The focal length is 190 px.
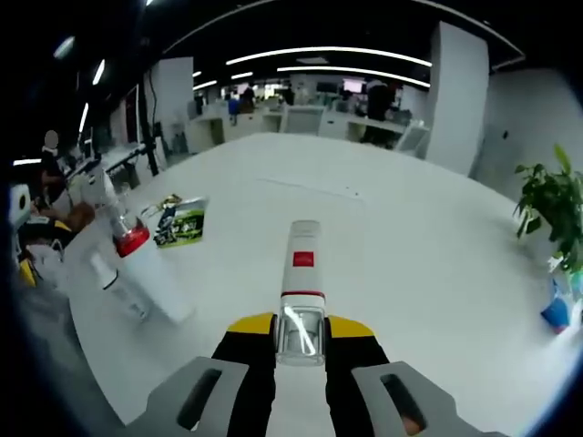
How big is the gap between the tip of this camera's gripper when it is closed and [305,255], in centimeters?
3.8

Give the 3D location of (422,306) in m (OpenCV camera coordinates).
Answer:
(0.160, 0.107, 0.206)

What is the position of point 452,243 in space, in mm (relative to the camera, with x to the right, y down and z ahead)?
(304, 35, 305)

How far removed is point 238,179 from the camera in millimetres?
491

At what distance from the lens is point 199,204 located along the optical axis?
1.274 ft

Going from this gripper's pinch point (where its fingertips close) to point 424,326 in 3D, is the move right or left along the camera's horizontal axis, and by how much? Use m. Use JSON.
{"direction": "right", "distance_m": 0.140}

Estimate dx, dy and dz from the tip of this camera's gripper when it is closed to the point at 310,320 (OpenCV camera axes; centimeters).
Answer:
(-0.7, -0.3, -2.9)

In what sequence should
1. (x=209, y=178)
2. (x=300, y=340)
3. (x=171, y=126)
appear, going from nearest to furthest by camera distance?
(x=300, y=340) < (x=209, y=178) < (x=171, y=126)

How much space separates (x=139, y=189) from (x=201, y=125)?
3.314 meters

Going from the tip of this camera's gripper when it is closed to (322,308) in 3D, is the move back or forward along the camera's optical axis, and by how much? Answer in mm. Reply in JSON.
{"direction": "back", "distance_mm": 22}

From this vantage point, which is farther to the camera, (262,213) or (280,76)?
(280,76)

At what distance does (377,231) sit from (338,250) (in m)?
0.094

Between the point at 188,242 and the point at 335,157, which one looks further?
the point at 335,157

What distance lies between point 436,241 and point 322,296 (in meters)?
0.316

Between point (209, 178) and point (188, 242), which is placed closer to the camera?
point (188, 242)

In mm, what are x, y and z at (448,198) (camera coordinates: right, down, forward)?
(449, -85, 465)

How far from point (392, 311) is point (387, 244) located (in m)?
0.128

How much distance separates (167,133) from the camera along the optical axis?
300.0 cm

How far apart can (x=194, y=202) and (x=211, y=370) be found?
16.73 inches

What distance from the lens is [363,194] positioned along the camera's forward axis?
0.442 m

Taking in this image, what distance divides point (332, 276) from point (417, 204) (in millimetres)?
323

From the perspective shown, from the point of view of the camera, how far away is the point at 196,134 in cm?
297.7

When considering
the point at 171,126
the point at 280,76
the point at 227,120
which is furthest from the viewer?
the point at 280,76

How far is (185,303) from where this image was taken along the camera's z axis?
178 millimetres

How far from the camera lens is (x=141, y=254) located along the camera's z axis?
119 mm

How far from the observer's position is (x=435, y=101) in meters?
1.663

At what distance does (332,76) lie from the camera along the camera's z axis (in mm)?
3828
